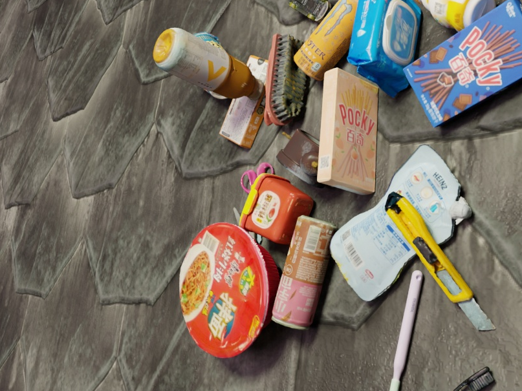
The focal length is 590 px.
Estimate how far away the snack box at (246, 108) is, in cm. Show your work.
Endpoints: (267, 60), (233, 143)
Actual size ≈ 15.6 cm
Apparent size = √((267 − 233)² + (143 − 60)²) = 90 px
Distance from the camera = focal length × actual size / apparent size = 590 × 15.6 / 90 = 102.3 cm
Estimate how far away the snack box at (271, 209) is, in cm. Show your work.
Endpoints: (251, 186), (309, 215)
Actual size ≈ 9.6 cm
Apparent size = √((309 − 251)² + (215 − 186)²) = 65 px
Distance from the camera = focal length × actual size / apparent size = 590 × 9.6 / 65 = 87.1 cm
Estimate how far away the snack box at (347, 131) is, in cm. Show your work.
Endpoints: (352, 74), (345, 190)
Actual size ≈ 15.7 cm
Apparent size = √((352 − 345)² + (190 − 74)²) = 116 px
Distance from the camera = focal length × actual size / apparent size = 590 × 15.7 / 116 = 79.9 cm
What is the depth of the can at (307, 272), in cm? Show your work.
Endpoints: (318, 219), (289, 327)
Actual size ≈ 15.4 cm
Apparent size = √((318 − 289)² + (327 − 219)²) = 112 px
Distance from the camera = focal length × actual size / apparent size = 590 × 15.4 / 112 = 81.1 cm
